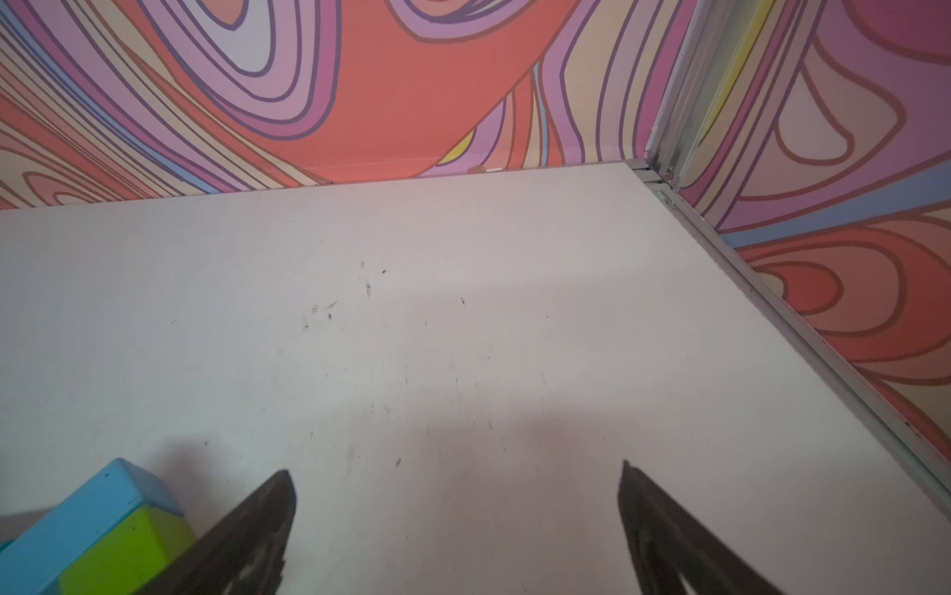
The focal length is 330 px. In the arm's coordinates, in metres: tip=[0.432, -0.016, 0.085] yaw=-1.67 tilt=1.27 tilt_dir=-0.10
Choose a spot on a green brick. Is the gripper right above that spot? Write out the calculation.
Green brick: at (153, 536)
Going straight down, the gripper lands at: (465, 553)
Error right in the picture: about -0.119 m
Error up in the picture: about -0.002 m
Picture right, in the arm's axes = (cos(yaw), sin(yaw)) = (cos(-1.67), sin(-1.67)) = (-0.099, -0.995)
Picture up, in the arm's axes = (-sin(yaw), cos(yaw)) = (0.995, -0.099)
Move = error right * picture right + error up * picture up = -0.119 * (-0.099, -0.995) + (-0.002) * (0.995, -0.099) = (0.010, 0.119) m
Target = tip + move = (0.432, -0.016) + (0.010, 0.119) = (0.442, 0.103) m
Distance to move = sqrt(0.010^2 + 0.119^2) = 0.119 m
Lined up (within 0.02 m)? 0.119 >= 0.02, so no
